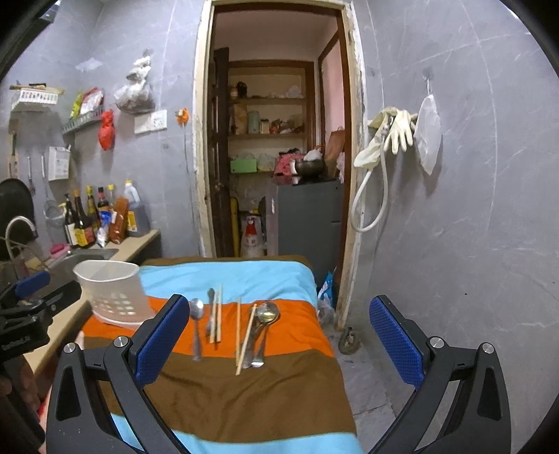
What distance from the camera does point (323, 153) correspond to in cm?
185.9

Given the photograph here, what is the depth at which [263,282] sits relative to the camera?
1.673 feet

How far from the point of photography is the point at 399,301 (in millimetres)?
794

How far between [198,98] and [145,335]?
0.952 metres

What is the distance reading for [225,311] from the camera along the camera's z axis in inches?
16.50

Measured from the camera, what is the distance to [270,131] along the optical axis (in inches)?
78.29

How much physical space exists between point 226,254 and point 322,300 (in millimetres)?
898

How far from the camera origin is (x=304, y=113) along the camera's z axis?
6.371 feet

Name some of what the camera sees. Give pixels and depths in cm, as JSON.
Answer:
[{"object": "white plastic utensil holder", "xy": [114, 295], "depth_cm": 29.7}, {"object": "ladle-like spoon", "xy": [267, 314], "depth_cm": 40.2}, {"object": "striped cloth", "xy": [245, 395], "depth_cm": 23.3}]

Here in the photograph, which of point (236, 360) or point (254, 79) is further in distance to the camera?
point (254, 79)

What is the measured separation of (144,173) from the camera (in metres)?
0.811

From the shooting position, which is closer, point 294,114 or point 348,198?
point 348,198

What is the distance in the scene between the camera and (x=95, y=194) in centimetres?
79.5

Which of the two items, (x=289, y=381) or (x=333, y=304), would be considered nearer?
(x=289, y=381)

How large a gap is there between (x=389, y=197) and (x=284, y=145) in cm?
150.1

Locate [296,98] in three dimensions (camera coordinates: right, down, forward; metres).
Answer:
(0.192, -1.348, 1.838)

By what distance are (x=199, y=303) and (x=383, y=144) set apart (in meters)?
0.804

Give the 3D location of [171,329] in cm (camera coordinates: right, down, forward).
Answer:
(-4.9, 4.5, 8.4)
